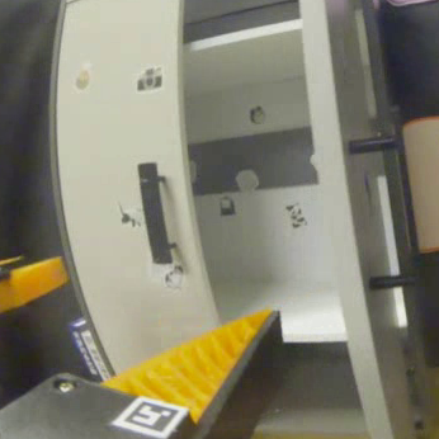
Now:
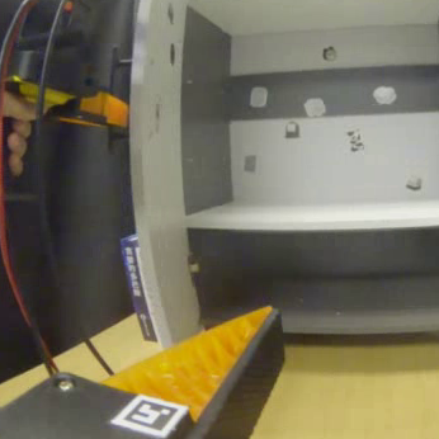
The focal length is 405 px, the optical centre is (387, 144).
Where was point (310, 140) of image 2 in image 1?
[247, 217]
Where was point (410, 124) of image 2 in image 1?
hidden
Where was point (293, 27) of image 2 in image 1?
[211, 87]
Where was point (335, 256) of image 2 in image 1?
hidden
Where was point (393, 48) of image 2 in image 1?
hidden
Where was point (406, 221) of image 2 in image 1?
[329, 334]
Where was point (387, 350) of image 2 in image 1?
out of view
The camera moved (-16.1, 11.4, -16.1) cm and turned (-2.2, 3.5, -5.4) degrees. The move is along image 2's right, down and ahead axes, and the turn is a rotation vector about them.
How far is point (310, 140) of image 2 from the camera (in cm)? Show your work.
Match in image 1: (247, 217)
Lens distortion: too large to triangulate
Depth ≈ 90.4 cm
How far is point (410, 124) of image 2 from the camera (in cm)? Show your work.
Match in image 1: hidden, so can't triangulate
Depth ≈ 90.4 cm
